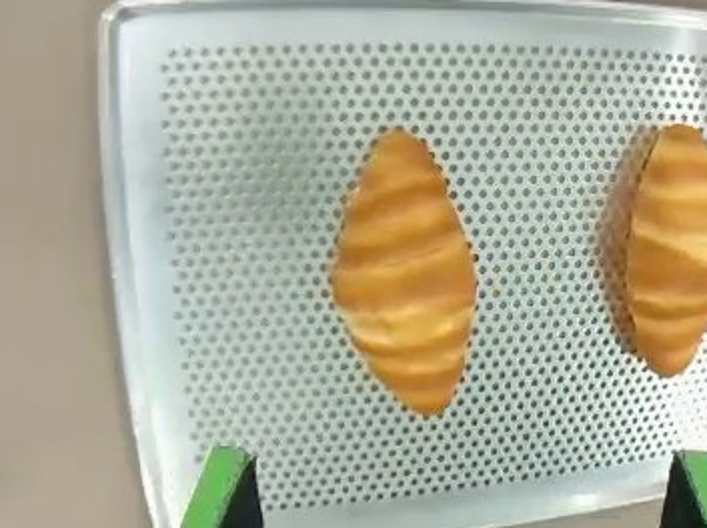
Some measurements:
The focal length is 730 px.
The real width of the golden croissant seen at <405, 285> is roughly 7.0 cm.
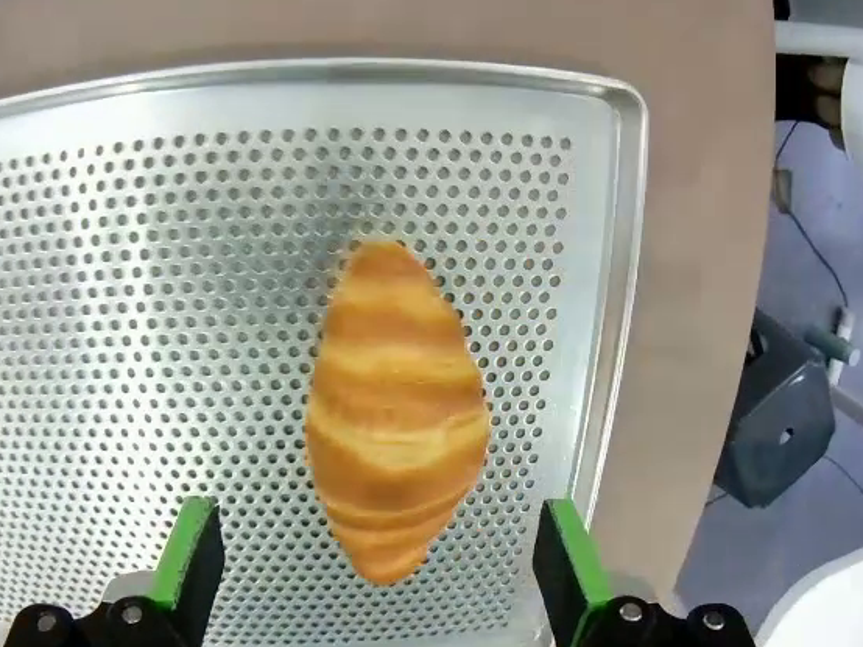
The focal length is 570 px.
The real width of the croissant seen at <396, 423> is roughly 6.7 cm.
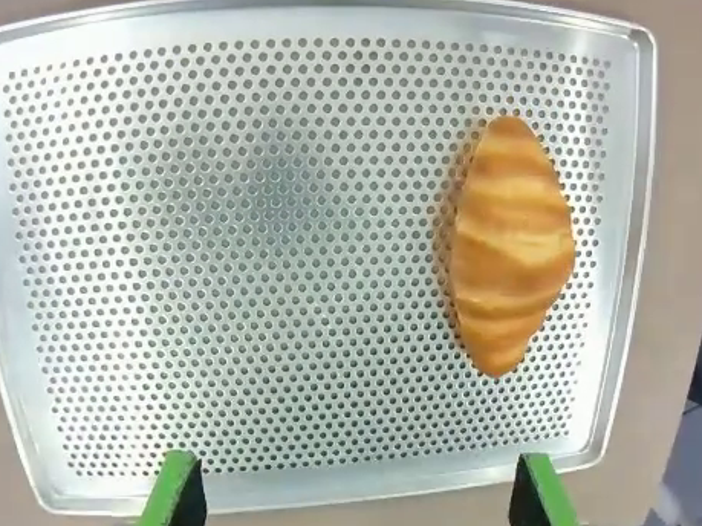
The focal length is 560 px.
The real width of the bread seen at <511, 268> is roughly 6.6 cm.
